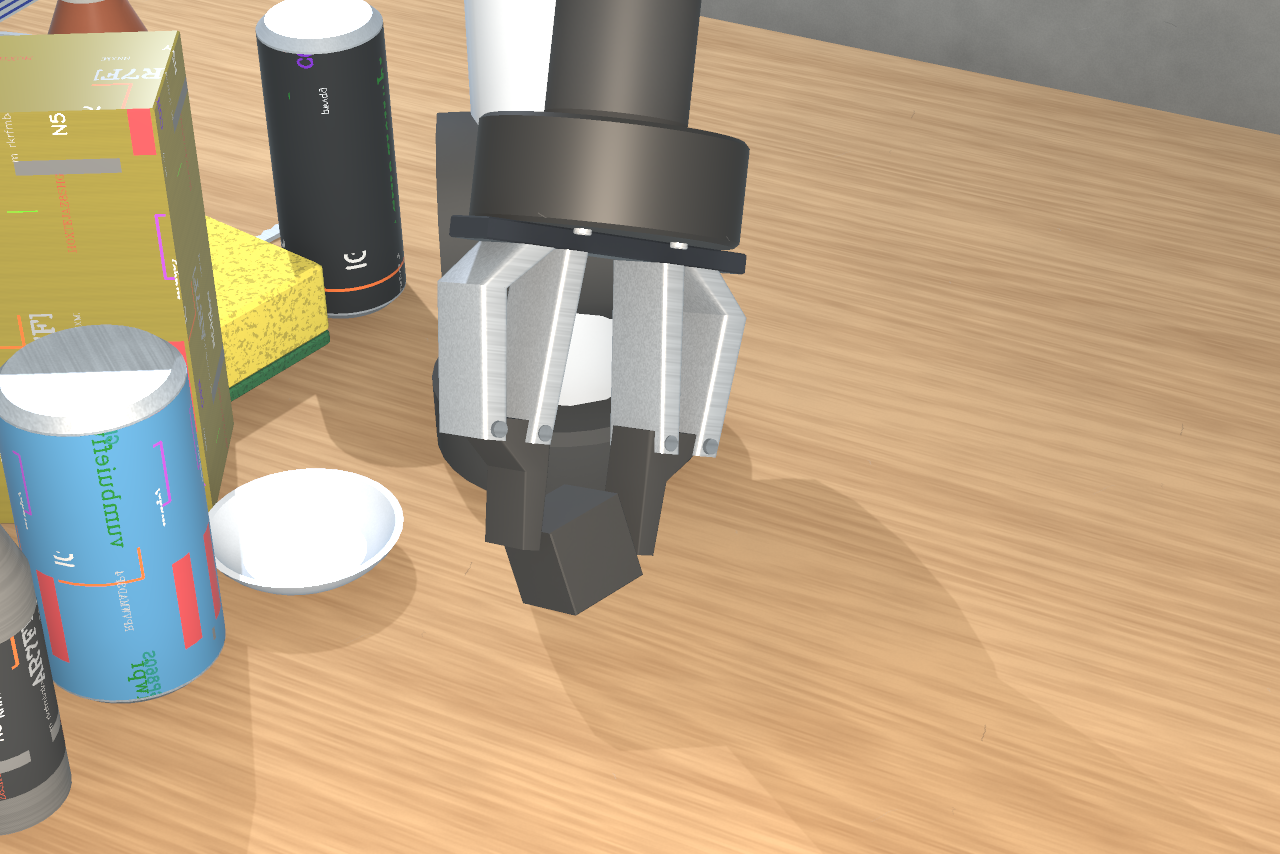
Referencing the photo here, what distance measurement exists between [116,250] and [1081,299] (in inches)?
16.80

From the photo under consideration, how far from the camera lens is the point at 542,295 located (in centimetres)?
69.4

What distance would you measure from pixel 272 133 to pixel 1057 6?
41.4cm

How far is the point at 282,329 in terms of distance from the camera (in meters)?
1.08

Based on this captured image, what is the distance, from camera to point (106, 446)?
0.84 meters

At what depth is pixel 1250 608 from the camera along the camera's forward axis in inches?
36.81

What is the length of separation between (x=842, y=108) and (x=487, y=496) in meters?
0.62

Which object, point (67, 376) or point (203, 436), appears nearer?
point (67, 376)

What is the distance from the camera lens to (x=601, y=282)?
956mm

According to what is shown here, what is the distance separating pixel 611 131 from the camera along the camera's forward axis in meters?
0.67

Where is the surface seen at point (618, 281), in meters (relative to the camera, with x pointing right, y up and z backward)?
(-0.006, 0.041, -0.727)

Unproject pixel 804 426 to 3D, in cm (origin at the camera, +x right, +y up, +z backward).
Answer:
(6.7, 0.0, -104.2)

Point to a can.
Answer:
[112, 511]

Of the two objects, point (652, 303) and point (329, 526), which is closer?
point (652, 303)

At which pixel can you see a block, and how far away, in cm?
(577, 552), 69.9 cm

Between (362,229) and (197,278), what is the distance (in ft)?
0.43

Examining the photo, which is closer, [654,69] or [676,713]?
[654,69]

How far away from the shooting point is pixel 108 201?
3.019 ft

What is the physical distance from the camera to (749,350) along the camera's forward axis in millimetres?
1091
